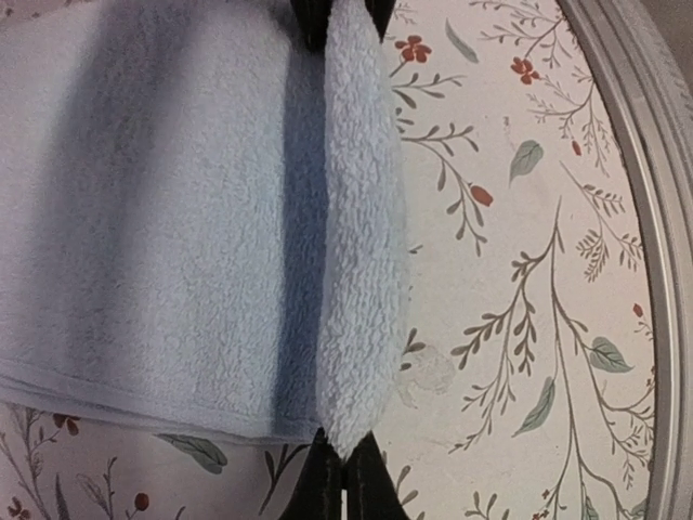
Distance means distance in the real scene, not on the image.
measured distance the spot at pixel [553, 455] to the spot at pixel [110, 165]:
207 mm
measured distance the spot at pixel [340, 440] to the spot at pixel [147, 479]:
81 mm
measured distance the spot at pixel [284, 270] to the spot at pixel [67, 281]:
76 mm
